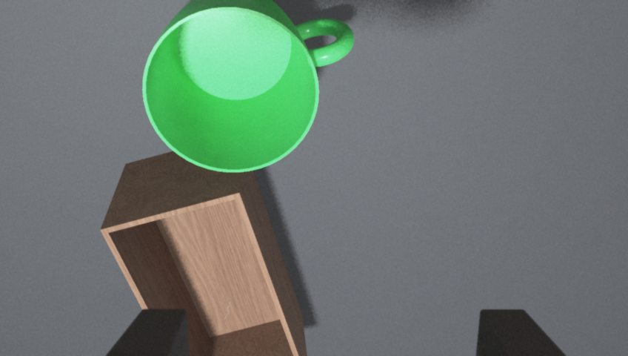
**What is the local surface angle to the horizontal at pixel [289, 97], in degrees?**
84 deg.

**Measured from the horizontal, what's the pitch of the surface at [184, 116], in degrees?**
86 deg.

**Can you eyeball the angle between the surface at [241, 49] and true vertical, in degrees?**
90 deg.

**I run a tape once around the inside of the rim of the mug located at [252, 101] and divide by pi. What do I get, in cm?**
8.8 centimeters.

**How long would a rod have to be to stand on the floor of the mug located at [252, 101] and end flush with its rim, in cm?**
8.9 centimeters.

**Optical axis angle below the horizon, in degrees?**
60 deg.

